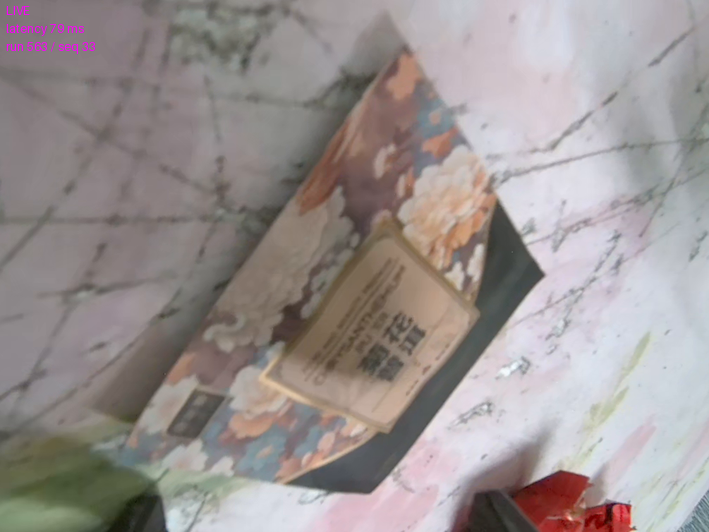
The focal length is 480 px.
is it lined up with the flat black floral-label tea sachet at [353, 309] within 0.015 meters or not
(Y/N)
N.
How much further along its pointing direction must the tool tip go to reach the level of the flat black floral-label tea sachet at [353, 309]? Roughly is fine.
~0.02 meters.
